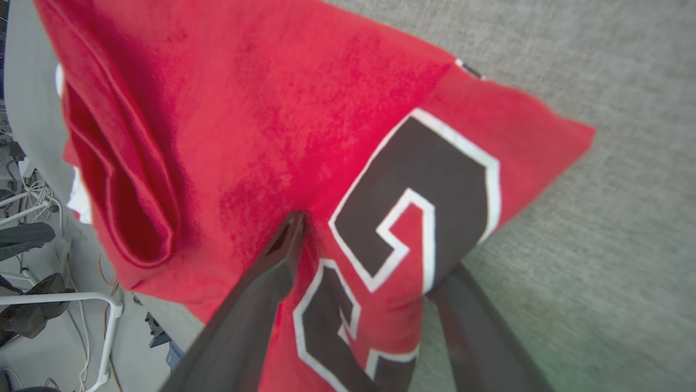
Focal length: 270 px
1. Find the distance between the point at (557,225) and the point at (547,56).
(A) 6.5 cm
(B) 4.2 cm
B
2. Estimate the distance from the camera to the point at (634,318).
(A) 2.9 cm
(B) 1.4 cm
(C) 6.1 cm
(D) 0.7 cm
C
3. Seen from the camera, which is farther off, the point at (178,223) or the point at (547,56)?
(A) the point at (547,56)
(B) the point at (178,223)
B
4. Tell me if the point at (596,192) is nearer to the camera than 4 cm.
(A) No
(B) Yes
A
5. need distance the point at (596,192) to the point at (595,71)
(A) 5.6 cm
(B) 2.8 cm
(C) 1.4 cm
B
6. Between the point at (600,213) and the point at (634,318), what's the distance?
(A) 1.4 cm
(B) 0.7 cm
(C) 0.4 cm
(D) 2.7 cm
D
